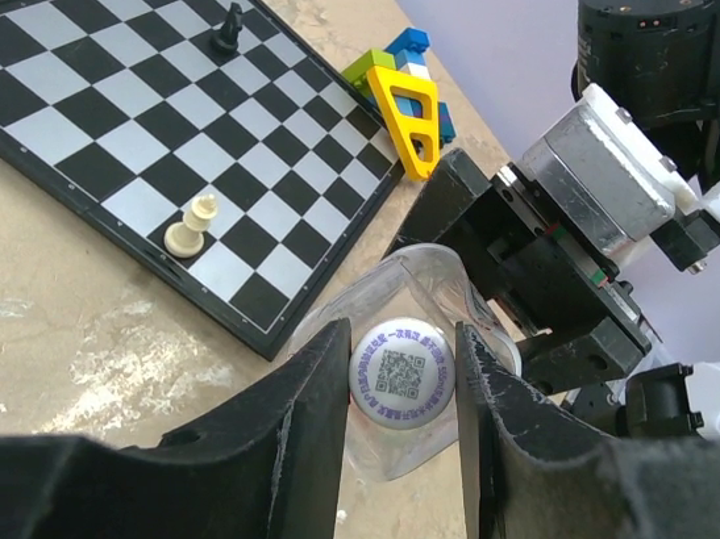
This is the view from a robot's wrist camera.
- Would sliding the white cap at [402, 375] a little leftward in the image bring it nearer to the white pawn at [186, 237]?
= yes
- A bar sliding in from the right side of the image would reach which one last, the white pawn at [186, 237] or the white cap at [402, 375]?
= the white pawn
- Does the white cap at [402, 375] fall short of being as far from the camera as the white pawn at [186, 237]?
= yes
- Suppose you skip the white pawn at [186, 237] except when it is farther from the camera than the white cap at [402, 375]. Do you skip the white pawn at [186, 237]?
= no
